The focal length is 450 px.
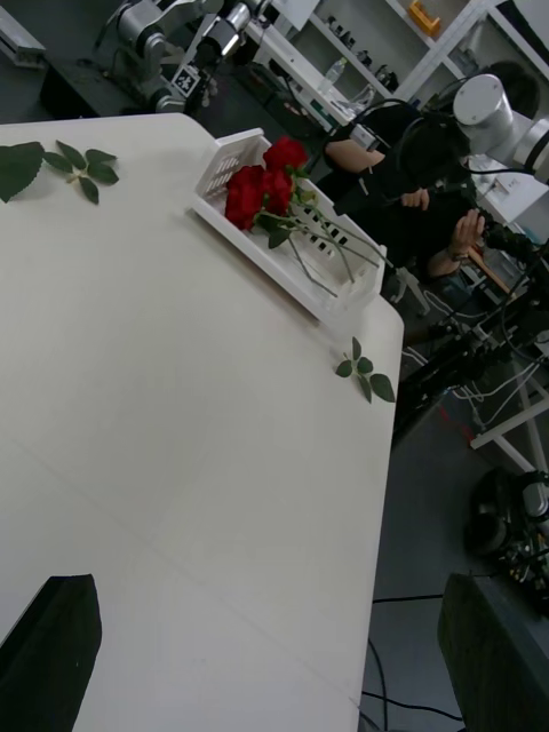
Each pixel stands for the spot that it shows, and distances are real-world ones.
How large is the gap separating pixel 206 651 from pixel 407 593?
5.200 ft

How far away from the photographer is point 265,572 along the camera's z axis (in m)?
0.437

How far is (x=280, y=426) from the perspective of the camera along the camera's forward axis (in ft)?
1.904

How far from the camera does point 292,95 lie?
4.704 meters

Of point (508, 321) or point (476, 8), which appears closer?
point (508, 321)

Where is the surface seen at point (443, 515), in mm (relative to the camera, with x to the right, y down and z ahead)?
(822, 716, 2143)

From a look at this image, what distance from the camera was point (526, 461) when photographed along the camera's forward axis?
2.785 metres

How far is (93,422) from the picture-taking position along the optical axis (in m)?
0.416

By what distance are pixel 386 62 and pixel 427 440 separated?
439.9cm

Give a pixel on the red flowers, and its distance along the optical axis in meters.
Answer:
(257, 189), 0.825 meters

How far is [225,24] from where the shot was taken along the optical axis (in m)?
1.837

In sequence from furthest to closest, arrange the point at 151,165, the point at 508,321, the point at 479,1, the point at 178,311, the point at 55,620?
1. the point at 479,1
2. the point at 508,321
3. the point at 151,165
4. the point at 178,311
5. the point at 55,620

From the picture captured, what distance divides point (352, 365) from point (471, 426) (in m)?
2.526

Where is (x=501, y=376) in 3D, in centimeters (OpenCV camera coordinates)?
(187.9, 8.7, 365.5)

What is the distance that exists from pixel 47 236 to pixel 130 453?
286 millimetres

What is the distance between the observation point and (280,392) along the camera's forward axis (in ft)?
2.041

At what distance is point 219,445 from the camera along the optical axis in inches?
19.56

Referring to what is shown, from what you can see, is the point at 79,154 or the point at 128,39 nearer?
the point at 79,154
